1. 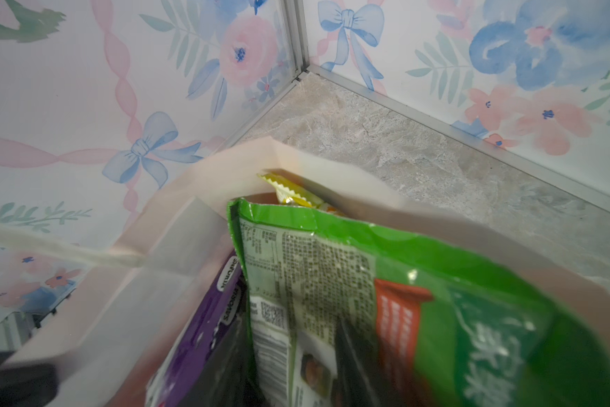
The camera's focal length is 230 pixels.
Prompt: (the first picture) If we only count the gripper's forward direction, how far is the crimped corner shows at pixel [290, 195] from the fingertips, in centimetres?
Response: Approximately 4.4 cm.

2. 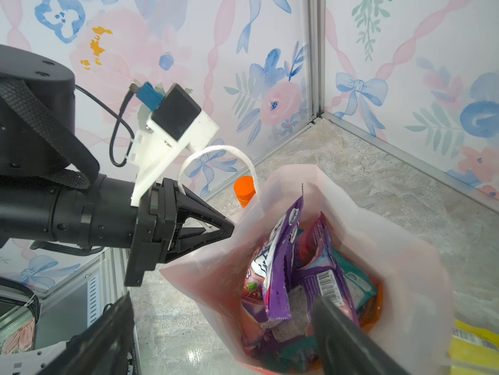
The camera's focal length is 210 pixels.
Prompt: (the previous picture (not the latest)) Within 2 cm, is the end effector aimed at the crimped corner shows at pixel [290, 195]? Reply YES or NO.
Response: NO.

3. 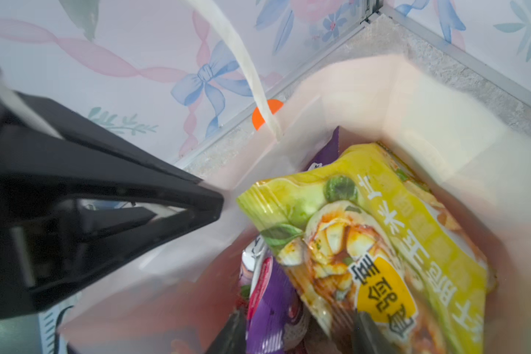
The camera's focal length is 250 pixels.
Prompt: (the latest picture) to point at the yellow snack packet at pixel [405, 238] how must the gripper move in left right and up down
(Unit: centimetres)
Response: 5.1 cm right, then 1.4 cm up.

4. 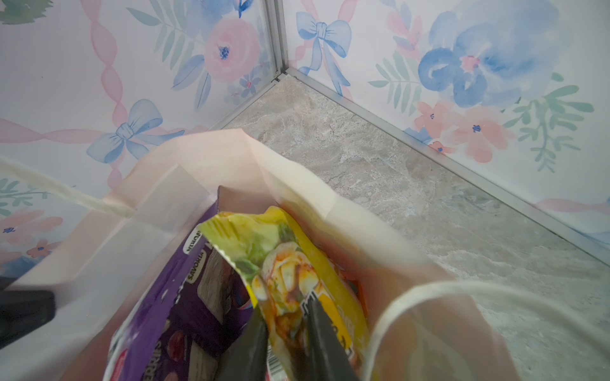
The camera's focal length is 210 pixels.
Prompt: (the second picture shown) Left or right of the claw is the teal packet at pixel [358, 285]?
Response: Right.

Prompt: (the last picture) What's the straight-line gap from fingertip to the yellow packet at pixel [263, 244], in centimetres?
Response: Approximately 3.0 cm.

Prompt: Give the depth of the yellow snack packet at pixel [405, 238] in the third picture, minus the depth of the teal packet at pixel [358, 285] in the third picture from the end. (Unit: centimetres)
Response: -14.9 cm.

